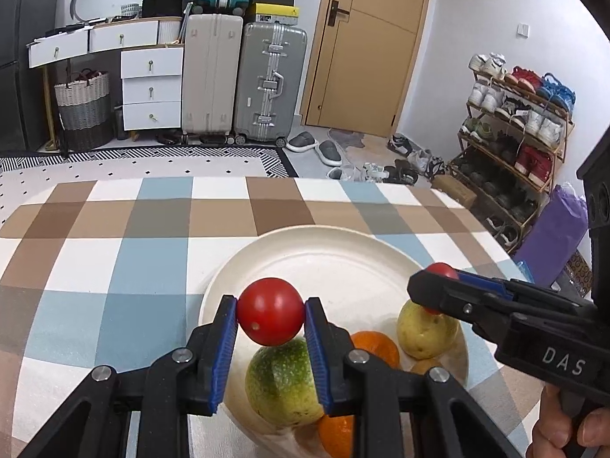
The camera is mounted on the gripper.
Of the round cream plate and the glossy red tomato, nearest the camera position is the glossy red tomato.
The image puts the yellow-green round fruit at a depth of 16.6 centimeters.
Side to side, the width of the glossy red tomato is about 2.9 centimeters.
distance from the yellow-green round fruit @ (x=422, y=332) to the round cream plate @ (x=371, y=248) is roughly 10.9 centimeters
